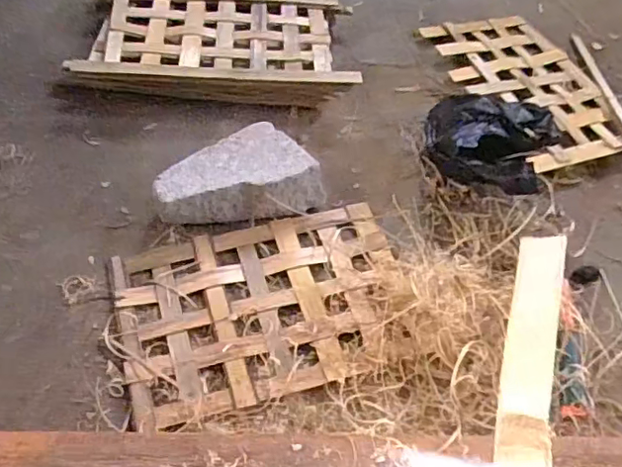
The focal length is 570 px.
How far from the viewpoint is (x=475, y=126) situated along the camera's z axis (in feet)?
2.595

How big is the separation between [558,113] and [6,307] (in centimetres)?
84.4

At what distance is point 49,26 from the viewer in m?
0.953

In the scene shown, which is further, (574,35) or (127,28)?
(574,35)

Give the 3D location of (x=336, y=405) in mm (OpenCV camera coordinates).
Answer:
(28, 189, 631)

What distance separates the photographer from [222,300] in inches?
26.88

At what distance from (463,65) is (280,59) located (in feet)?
1.078

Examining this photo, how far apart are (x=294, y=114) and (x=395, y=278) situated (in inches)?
12.34

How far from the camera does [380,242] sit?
29.59 inches

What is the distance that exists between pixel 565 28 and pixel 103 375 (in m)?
0.991

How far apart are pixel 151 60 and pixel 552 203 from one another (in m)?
0.619

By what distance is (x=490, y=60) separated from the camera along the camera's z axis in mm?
996

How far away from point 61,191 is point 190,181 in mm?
190

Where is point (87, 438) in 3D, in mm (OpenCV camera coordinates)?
(-217, 199, 540)

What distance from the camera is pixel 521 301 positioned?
0.298 m

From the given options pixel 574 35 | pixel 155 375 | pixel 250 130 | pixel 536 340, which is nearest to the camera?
pixel 536 340

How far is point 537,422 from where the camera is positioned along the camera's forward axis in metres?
0.258

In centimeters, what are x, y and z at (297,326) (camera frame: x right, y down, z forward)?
(-1.7, 10.8, 66.4)

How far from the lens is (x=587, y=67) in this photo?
1.004 metres

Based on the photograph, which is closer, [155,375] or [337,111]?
[155,375]

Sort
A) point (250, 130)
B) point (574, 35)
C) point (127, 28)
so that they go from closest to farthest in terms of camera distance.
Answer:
point (250, 130), point (127, 28), point (574, 35)

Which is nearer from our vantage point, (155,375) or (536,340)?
(536,340)

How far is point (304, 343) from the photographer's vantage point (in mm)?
652
